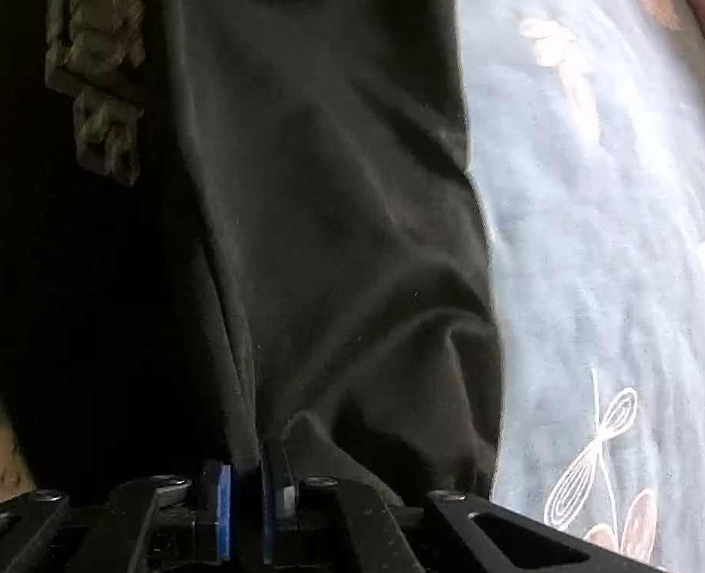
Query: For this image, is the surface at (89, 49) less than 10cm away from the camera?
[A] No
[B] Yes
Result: [A] No
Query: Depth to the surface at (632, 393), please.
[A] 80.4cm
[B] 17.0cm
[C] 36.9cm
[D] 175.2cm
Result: [C] 36.9cm
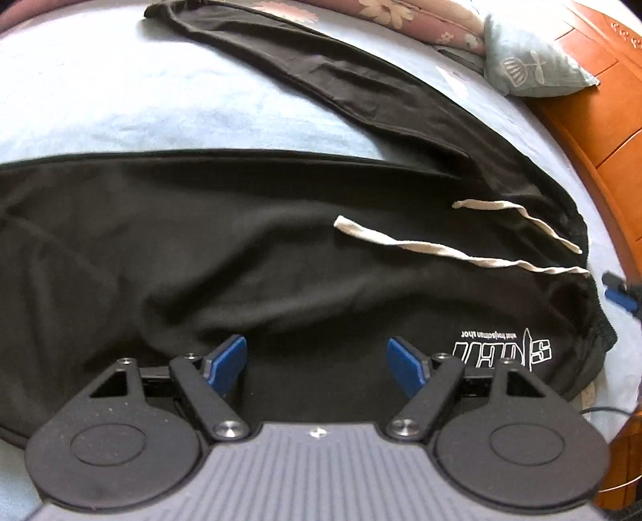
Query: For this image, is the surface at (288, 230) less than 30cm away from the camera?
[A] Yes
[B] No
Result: [A] Yes
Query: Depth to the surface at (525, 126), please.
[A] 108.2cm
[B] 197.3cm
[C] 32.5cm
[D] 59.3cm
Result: [D] 59.3cm
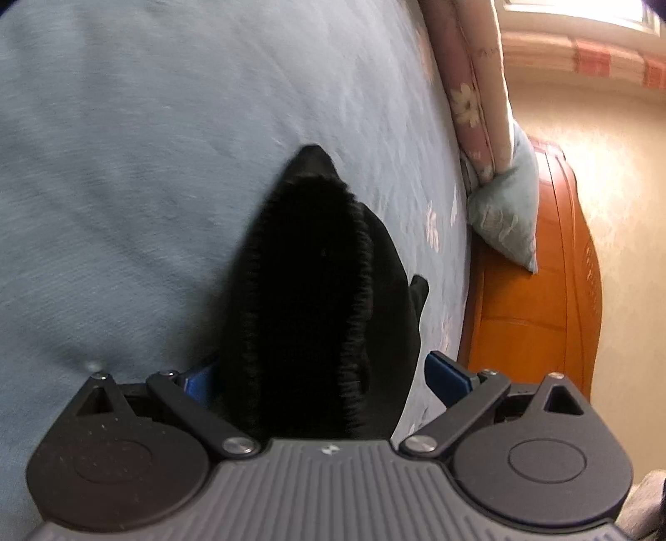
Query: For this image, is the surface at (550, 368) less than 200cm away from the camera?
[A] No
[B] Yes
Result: [B] Yes
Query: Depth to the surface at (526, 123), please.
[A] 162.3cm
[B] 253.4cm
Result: [A] 162.3cm
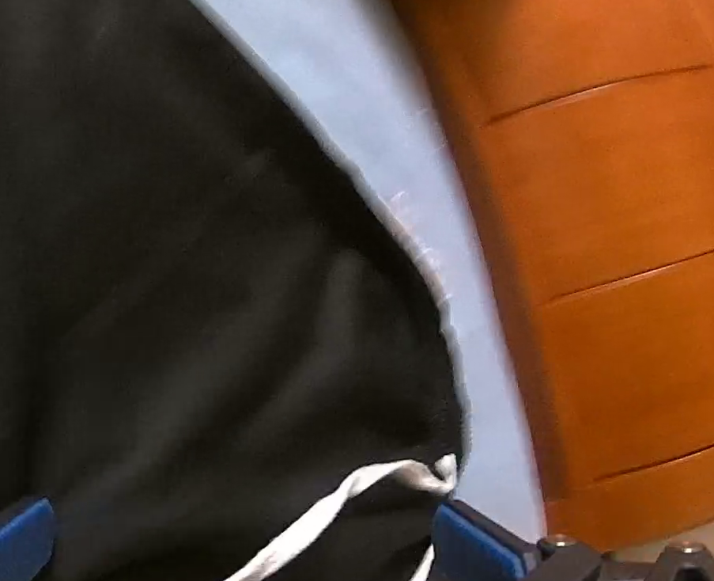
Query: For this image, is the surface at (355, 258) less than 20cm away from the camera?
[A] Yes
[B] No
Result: [B] No
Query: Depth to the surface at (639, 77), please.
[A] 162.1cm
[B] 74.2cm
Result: [B] 74.2cm
